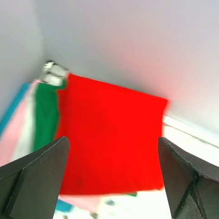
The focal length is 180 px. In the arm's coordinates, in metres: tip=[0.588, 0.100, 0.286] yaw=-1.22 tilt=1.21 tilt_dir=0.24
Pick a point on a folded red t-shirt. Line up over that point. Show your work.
Folded red t-shirt: at (110, 137)
Where the gripper would land: (89, 159)
Error right in the image: about 0.040 m
Error up in the image: about 0.045 m
Image right, in the arm's axes = (cos(yaw), sin(yaw)) = (cos(-1.22), sin(-1.22)) = (0.344, -0.939)
Image up, in the arm's axes = (-sin(yaw), cos(yaw)) = (0.939, 0.344)
Move = error right * image right + error up * image up = 0.040 * (0.344, -0.939) + 0.045 * (0.939, 0.344) = (0.056, -0.022) m
New position = tip + move = (0.588, 0.100) + (0.056, -0.022) = (0.644, 0.078) m
Distance to move = sqrt(0.056^2 + (-0.022)^2) = 0.060 m
Lined up to begin with (within 0.02 m)? 0.060 >= 0.02, so no
